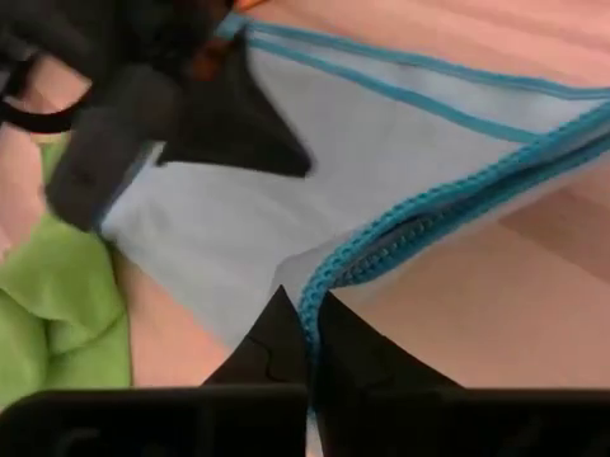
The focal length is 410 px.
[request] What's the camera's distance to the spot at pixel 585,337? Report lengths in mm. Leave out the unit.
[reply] 183
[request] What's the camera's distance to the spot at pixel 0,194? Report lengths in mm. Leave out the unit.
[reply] 415
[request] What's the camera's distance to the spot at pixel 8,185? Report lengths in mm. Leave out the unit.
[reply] 411
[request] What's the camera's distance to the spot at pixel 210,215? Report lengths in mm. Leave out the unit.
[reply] 284
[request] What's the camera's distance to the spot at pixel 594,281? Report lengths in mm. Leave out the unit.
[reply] 185
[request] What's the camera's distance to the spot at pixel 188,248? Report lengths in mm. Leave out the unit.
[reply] 288
